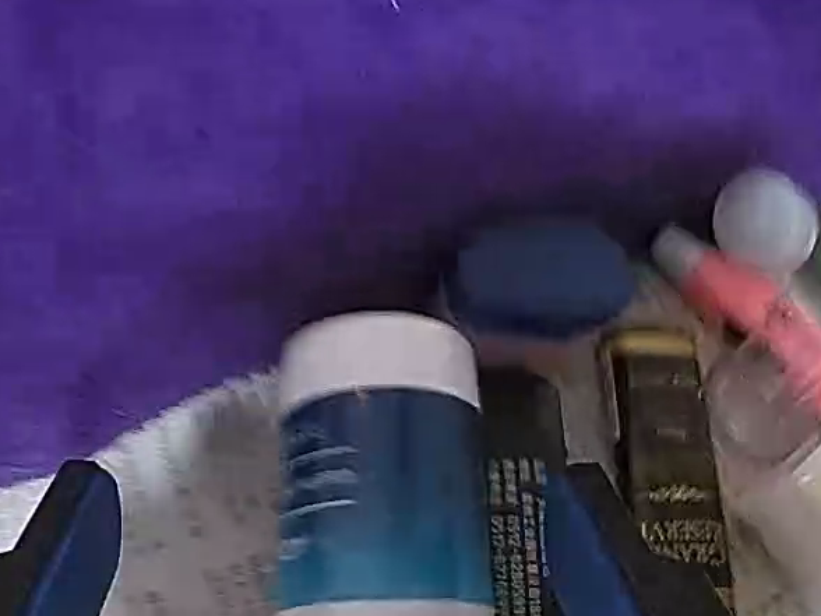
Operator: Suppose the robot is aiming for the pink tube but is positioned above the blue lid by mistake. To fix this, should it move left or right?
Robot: right
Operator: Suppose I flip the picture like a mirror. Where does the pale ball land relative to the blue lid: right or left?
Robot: left
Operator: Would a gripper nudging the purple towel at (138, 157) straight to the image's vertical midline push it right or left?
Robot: right
